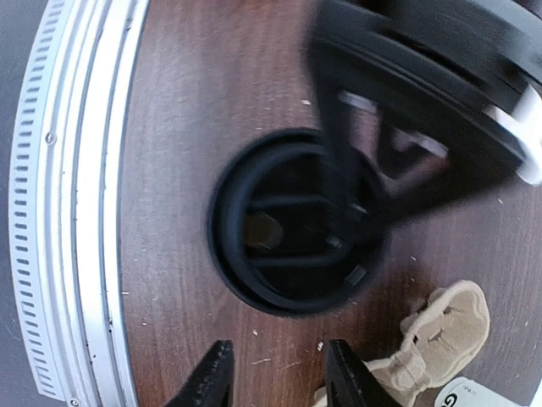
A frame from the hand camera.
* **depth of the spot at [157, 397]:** 22.4 cm.
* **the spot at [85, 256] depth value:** 21.2 cm.
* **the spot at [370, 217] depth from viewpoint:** 9.9 cm.
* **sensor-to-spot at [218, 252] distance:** 11.8 cm.
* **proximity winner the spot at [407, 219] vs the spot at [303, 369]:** The spot at [407, 219].
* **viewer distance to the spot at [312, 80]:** 7.2 cm.
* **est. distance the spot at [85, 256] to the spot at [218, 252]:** 17.3 cm.
